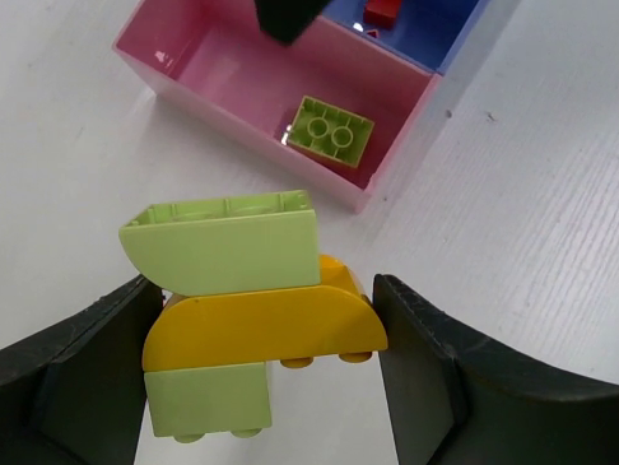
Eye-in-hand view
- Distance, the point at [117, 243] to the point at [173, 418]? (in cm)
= 22.7
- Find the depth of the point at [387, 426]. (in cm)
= 31.6
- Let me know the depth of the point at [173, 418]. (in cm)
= 13.0
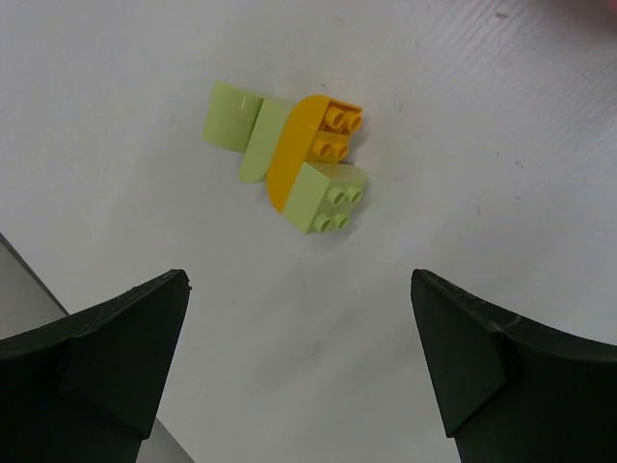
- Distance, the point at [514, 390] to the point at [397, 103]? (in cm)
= 16.4
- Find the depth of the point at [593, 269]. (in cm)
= 18.6
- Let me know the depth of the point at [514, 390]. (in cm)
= 7.5
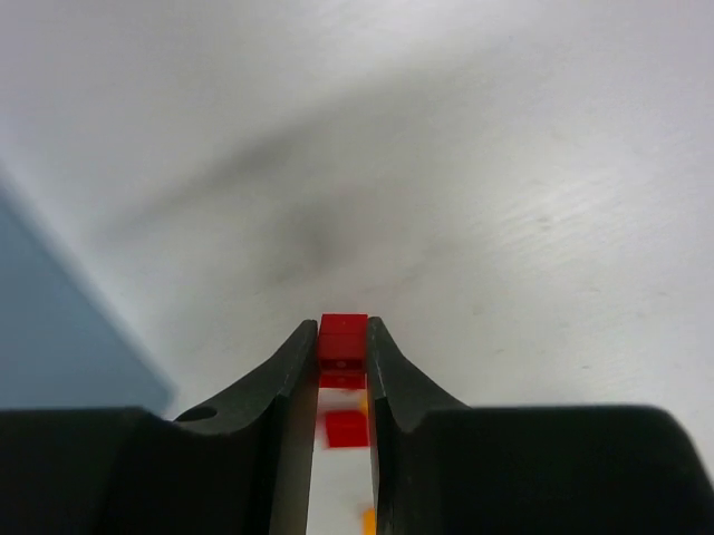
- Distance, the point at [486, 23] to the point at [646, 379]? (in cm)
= 16.6
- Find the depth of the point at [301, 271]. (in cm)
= 18.6
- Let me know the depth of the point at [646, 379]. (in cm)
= 19.7
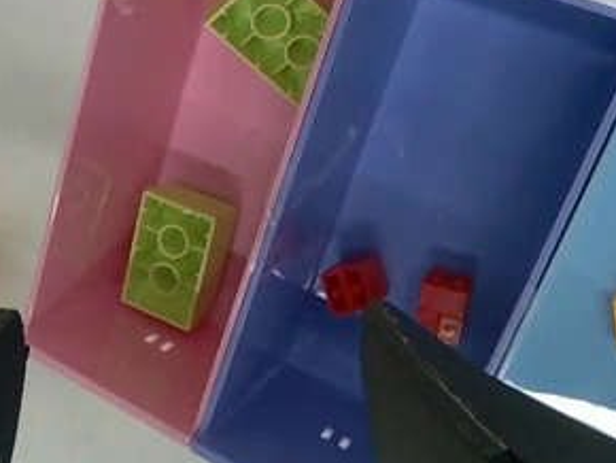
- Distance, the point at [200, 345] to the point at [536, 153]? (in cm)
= 14.0
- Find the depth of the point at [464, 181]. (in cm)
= 29.3
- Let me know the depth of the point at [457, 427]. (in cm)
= 9.2
